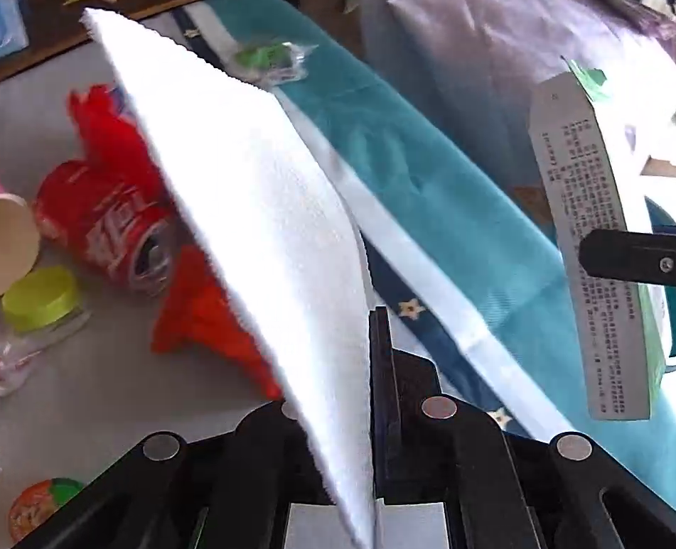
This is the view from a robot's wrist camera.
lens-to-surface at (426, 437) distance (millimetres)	80
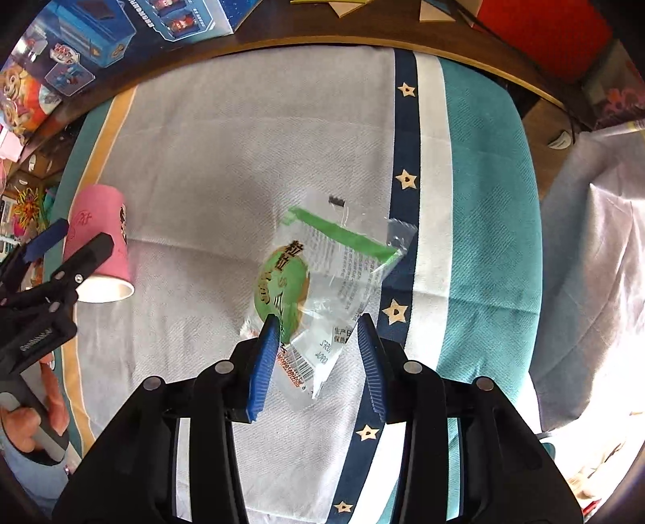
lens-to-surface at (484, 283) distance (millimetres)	146
